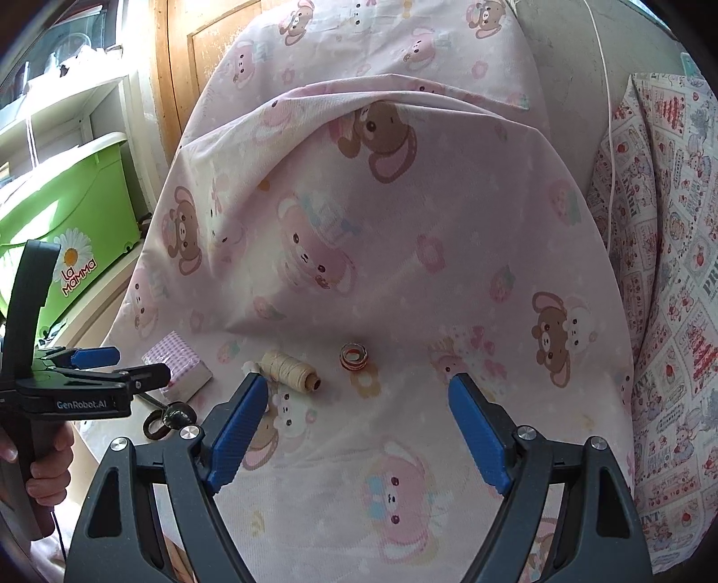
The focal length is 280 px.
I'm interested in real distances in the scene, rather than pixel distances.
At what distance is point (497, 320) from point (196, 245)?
0.31 metres

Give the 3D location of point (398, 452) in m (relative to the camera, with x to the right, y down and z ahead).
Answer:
(0.028, 0.106, 0.173)

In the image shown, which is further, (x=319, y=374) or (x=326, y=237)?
(x=319, y=374)

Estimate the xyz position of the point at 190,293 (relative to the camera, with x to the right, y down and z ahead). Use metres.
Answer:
(-0.197, -0.011, 0.278)

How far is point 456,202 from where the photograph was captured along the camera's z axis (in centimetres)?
15.2

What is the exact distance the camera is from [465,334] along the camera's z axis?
213 mm

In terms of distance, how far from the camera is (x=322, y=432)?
0.19 m

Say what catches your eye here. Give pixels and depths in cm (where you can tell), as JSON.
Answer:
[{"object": "patterned pillow", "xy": [673, 278]}, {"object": "roll", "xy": [355, 357], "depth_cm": 23.5}, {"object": "spool", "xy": [290, 370], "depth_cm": 21.1}]

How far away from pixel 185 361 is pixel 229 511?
13.8cm

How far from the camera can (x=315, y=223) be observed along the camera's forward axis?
0.18 meters

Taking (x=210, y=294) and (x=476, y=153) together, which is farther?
(x=210, y=294)

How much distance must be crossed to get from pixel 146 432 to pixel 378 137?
29.8 centimetres

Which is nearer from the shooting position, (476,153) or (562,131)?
(476,153)

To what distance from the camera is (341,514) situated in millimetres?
140

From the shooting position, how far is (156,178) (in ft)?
1.45

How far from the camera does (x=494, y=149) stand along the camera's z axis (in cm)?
13.0

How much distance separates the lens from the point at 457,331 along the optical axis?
0.21 meters

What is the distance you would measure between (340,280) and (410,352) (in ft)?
0.29
